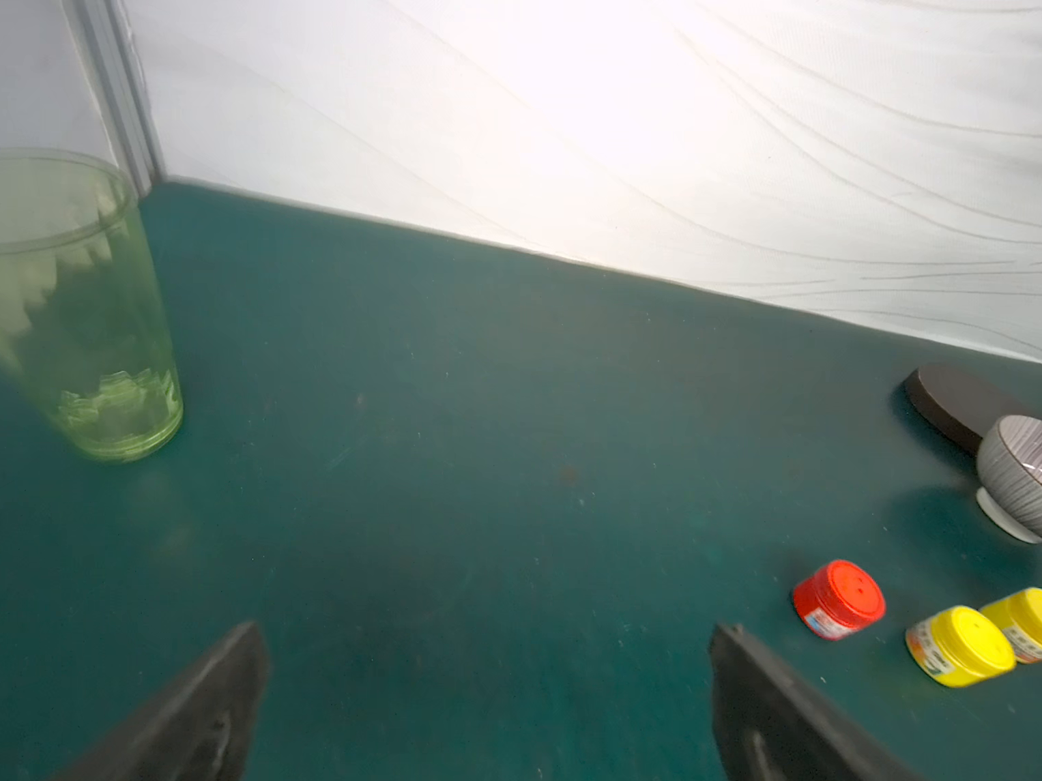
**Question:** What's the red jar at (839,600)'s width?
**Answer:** 4.4 centimetres

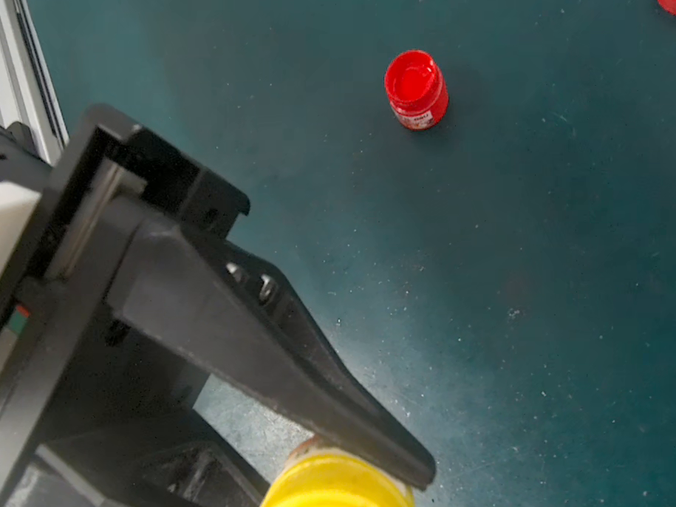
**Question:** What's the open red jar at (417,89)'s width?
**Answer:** 3.3 centimetres

